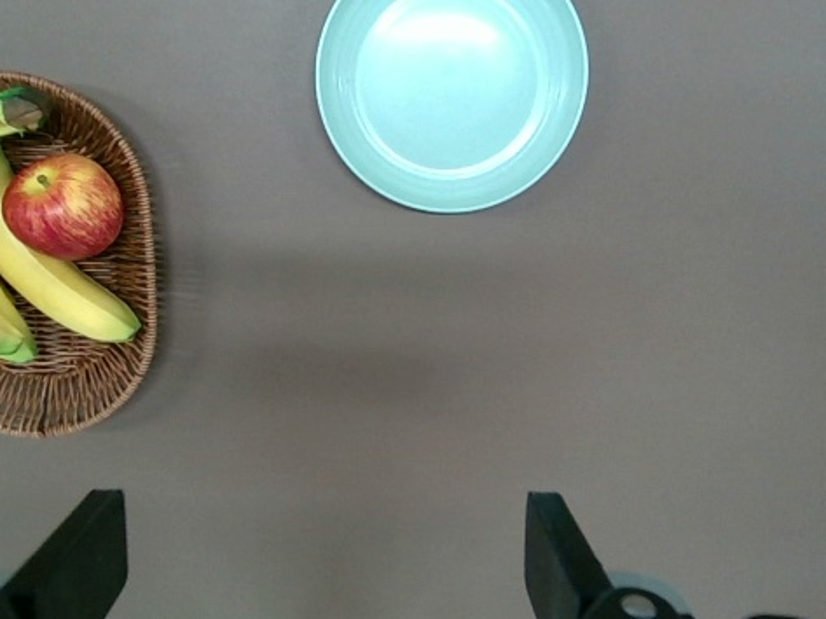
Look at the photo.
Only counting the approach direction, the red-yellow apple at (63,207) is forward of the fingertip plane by 30 cm.
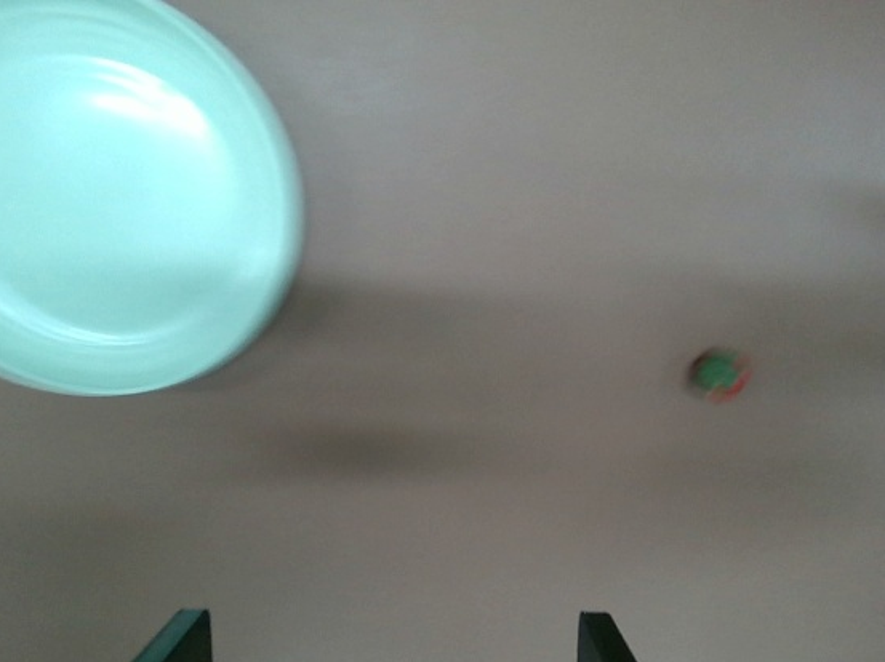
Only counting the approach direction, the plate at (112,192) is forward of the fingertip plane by 17 cm.
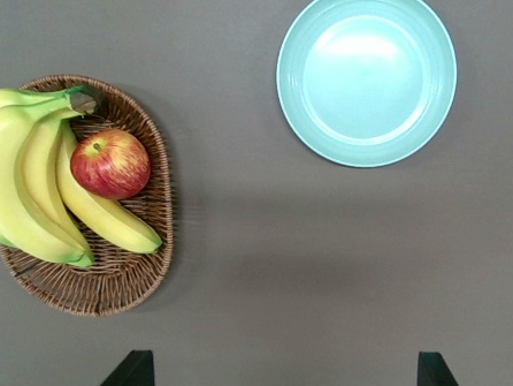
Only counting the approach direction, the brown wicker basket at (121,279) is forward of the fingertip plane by 37 cm.
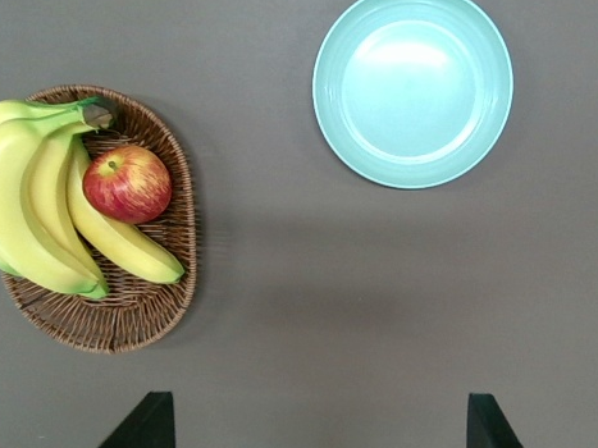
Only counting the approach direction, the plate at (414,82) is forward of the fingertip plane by 36 cm.
